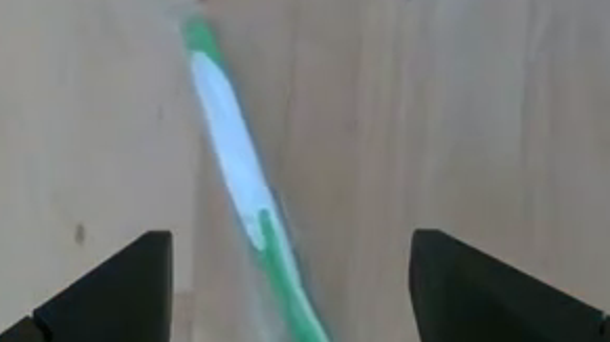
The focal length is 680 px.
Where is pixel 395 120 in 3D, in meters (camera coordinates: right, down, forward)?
(0.025, -0.015, 0.198)

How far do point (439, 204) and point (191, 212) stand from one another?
0.236 feet

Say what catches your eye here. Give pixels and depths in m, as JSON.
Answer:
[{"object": "wrapped green-and-white toothbrush", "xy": [263, 223], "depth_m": 0.199}]

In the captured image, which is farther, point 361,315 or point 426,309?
point 361,315

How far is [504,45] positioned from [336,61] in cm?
4.7

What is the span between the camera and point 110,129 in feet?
0.66

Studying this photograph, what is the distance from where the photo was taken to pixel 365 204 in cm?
20.0

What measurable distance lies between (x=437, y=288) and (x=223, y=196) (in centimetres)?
11.2

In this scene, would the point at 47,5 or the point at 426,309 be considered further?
the point at 47,5

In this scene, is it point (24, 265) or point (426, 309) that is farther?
point (24, 265)

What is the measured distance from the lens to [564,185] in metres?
0.20

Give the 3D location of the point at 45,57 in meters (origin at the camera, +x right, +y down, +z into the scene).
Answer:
(-0.081, -0.035, 0.201)

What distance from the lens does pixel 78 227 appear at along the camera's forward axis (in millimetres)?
204

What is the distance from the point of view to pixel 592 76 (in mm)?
195

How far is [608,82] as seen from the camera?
0.641 ft

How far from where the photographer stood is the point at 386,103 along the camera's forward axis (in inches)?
7.80

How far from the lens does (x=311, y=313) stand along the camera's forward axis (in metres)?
0.20

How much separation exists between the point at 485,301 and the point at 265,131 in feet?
0.41
